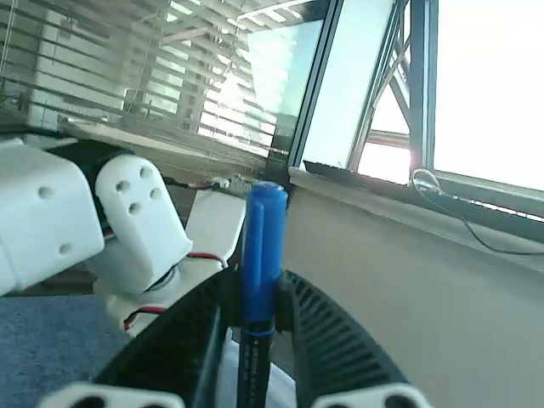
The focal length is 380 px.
Query: Using depth, how far is the pen at (257,256) from pixel (414,84)? Give it in metres. Answer in JSON.
Result: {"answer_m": 0.731}
Query: Out of the pen at (257,256) and pixel (387,209), which one is the farther away? Answer in JSON.
Result: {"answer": "pixel (387,209)"}
Query: Pixel (347,373) from pixel (360,133), distance? Give it in metres. Answer in JSON.
Result: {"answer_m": 0.699}
Query: Seen from the camera, which is farther off, pixel (414,84) or pixel (356,257)? Answer in JSON.
Result: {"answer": "pixel (414,84)"}
Query: Can you tell if pixel (347,373) is more than 0.13 meters away from the camera? Answer in JSON.
Result: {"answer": false}
Query: Now find how far pixel (356,257) is from pixel (70,313). Give it in metres. Answer in JSON.
Result: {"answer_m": 0.435}
